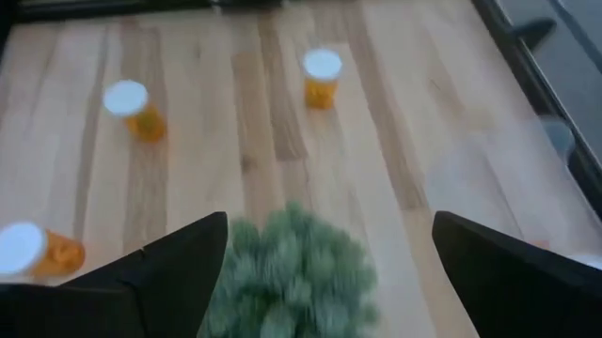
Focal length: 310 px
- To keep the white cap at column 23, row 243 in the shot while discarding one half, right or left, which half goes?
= right
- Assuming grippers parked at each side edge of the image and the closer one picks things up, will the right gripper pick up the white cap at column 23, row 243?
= no
